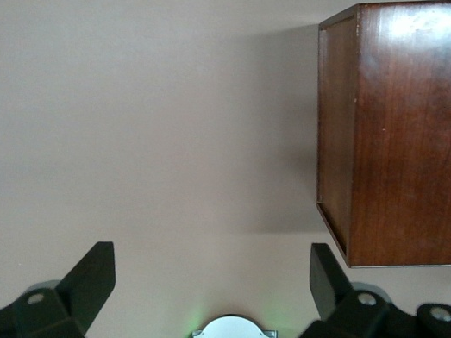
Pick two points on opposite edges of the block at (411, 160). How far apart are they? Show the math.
True span ≈ 33.9 cm
Edge pixels: (411, 2), (411, 264)
Apparent span = 264 - 2 = 262 px
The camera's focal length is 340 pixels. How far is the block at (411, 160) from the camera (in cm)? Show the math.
Depth = focal length · true span / apparent span = 340 · 33.9 / 262 = 44.0 cm
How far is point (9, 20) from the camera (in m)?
0.609
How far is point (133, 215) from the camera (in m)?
0.680
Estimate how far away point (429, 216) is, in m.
0.437
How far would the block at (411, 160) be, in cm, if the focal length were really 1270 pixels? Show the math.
Depth = focal length · true span / apparent span = 1270 · 33.9 / 262 = 164.3 cm
